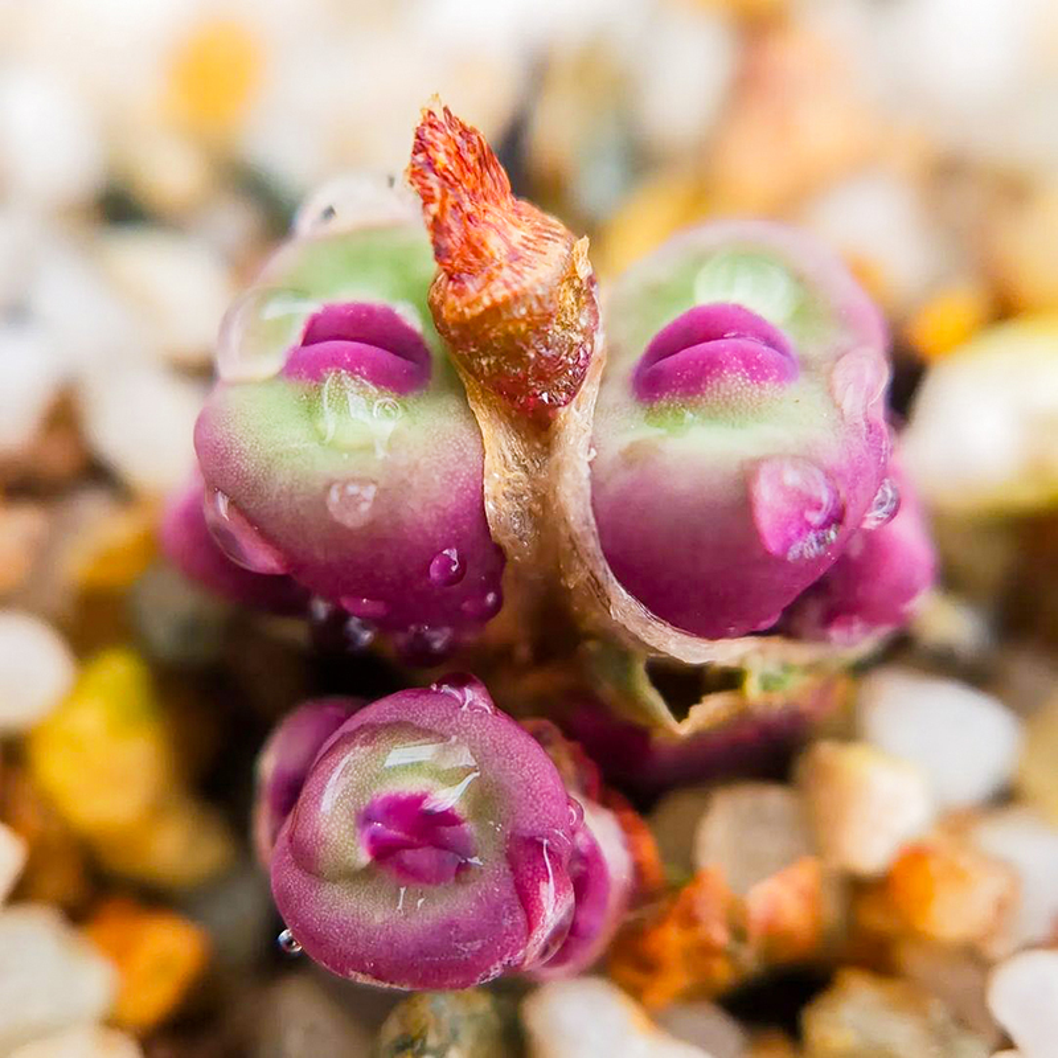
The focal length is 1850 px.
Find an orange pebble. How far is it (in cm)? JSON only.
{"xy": [148, 959], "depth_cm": 5.2}
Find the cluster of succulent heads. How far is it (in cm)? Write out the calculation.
Location: (528, 505)
Edges: (323, 962), (680, 234)
Size in the image = sqrt((680 - 323)**2 + (962 - 234)**2) = 811 px
Real size ~ 1.9 cm
Depth = focal length * real size / size in the image = 1850 * 1.9 / 811 = 4.3 cm
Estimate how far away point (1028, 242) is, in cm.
6.3
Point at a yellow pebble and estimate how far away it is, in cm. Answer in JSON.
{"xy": [105, 747], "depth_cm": 5.3}
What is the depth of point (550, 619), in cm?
4.7
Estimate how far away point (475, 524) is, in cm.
4.3
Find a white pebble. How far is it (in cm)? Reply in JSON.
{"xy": [942, 732], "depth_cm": 5.4}
